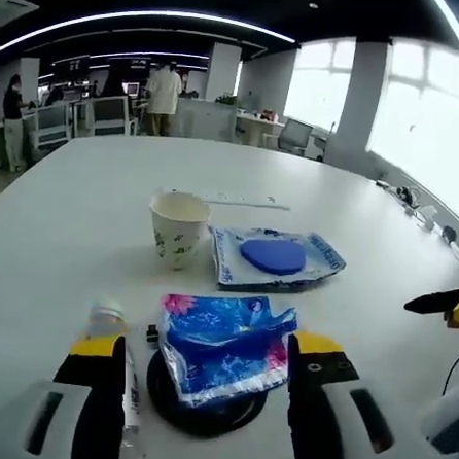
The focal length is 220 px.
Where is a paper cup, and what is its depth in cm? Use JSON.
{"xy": [186, 222], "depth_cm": 22.9}
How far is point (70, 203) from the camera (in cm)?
36.8
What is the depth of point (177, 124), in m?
1.408
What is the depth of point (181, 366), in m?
0.144
